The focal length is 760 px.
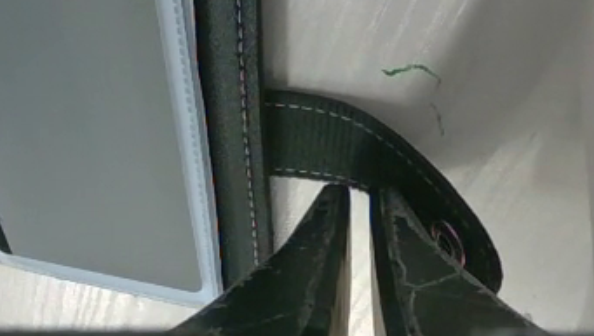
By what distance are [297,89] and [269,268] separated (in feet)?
0.185

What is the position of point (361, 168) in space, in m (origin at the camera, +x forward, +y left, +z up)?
(0.150, -0.013, 0.000)

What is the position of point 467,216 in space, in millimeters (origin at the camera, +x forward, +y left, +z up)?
(145, -33, -9)

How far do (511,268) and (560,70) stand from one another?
51mm

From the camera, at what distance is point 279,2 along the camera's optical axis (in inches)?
5.43

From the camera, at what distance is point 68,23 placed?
0.139 meters

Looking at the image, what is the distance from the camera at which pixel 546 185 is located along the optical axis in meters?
0.147

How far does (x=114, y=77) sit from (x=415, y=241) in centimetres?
6.8

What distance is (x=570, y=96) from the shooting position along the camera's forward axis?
0.134 meters

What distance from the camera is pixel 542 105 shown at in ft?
0.448

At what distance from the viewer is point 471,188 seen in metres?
0.153

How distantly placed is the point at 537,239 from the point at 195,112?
0.075 meters

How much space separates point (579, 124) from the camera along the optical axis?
13.7 cm

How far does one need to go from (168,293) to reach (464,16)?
0.315 feet

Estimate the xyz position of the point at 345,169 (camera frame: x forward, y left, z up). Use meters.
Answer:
(0.152, -0.010, 0.000)

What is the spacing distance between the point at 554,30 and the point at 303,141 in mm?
54

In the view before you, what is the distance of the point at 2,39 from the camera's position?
146 millimetres

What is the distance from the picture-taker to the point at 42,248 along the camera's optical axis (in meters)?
0.183
